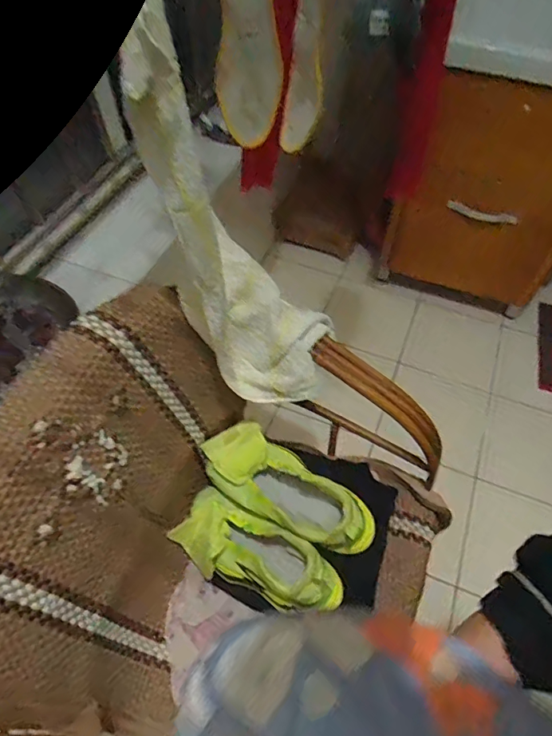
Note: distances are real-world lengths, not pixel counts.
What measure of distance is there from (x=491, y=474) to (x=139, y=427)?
4.463 ft

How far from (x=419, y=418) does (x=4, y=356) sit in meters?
0.76

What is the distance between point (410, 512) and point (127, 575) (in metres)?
0.47

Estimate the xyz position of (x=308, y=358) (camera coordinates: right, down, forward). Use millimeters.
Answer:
(48, -14, 681)

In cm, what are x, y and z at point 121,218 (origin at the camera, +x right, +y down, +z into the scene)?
(-33.7, -32.9, 104.2)

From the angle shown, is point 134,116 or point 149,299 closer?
point 134,116

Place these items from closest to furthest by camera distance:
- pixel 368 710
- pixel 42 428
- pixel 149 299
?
pixel 368 710 < pixel 42 428 < pixel 149 299

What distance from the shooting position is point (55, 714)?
20.94 inches

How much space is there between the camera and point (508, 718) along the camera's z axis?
210 mm

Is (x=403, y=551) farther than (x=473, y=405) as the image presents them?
No

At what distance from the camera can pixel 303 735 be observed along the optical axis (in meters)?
0.18

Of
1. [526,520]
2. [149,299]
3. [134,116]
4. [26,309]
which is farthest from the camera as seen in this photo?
[526,520]

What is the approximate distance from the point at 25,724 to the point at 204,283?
48.5cm

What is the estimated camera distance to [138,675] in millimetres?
694

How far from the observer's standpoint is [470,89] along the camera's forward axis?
119.8cm

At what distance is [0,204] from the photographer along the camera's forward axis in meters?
0.91

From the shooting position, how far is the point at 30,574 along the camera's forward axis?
1.709 ft

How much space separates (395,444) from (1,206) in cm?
84.9

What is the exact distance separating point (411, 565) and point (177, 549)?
15.33 inches

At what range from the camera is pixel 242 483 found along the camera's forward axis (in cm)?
74.6

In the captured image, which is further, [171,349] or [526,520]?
[526,520]

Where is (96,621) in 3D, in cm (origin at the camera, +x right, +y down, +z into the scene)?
(-22.7, 32.1, 61.9)

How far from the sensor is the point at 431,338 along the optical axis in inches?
73.91
